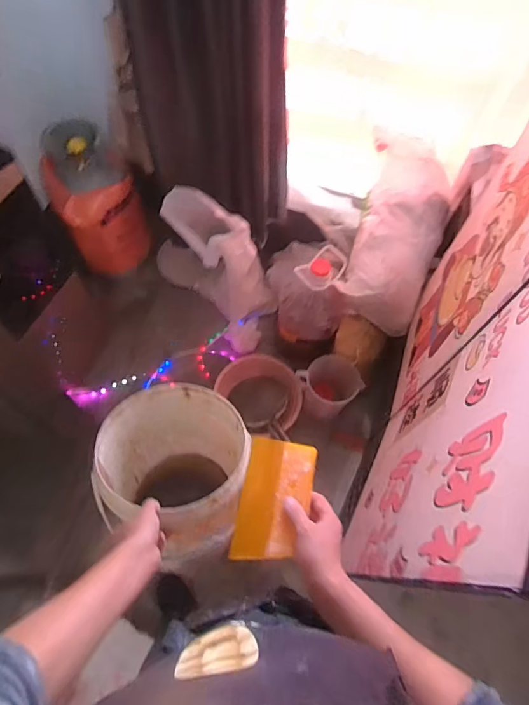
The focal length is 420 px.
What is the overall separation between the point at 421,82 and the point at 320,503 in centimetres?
139.1

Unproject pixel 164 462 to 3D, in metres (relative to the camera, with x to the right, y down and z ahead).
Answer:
(-0.254, 0.282, 1.082)

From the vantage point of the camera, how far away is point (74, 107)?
159.0 cm

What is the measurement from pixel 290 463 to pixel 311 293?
0.870 metres

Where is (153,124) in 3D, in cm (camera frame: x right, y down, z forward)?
(-35.0, -71.9, 133.6)

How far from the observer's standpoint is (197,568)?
1602 millimetres

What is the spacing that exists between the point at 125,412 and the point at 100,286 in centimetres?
102.5

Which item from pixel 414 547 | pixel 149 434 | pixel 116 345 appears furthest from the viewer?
pixel 116 345

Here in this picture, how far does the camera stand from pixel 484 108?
4.321 ft

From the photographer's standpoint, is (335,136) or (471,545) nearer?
(471,545)

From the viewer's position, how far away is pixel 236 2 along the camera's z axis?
106.7cm

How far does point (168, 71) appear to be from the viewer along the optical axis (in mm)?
1211

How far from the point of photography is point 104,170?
1598 mm

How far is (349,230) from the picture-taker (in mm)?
1638

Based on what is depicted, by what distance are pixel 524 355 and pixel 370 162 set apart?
1.270 m

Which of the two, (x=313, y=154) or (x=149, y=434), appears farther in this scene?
(x=313, y=154)

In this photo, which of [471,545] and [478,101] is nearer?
[471,545]

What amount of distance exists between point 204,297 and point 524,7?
57.76 inches

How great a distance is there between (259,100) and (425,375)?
3.143 ft

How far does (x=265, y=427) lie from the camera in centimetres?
165.8

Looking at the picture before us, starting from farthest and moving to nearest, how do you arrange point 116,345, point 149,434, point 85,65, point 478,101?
point 116,345 → point 85,65 → point 478,101 → point 149,434

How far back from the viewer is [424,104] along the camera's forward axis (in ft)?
4.650

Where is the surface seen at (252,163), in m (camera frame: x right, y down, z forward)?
(-0.043, -0.652, 1.460)
